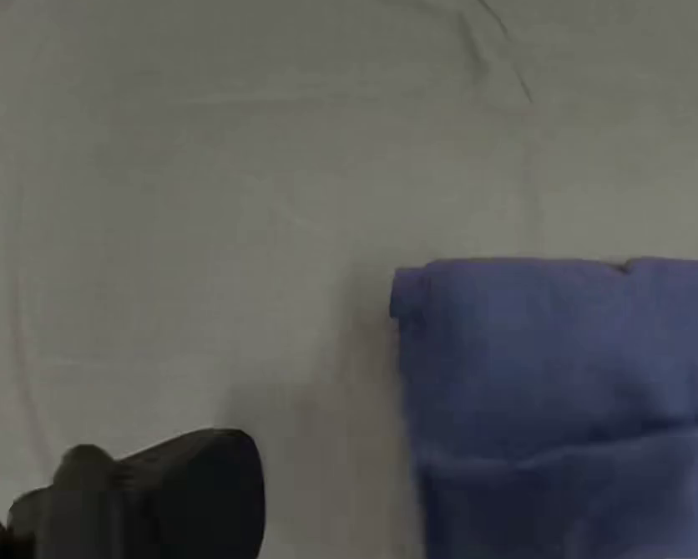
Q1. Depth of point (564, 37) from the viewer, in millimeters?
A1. Roughly 315 mm

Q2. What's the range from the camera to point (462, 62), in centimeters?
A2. Roughly 29.9 cm

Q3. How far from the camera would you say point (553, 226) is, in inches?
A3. Roughly 8.6 in

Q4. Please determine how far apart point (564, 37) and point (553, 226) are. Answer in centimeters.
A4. Roughly 20.5 cm

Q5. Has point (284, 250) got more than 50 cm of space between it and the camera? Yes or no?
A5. No

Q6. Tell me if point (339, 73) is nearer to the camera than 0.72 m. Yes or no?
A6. Yes

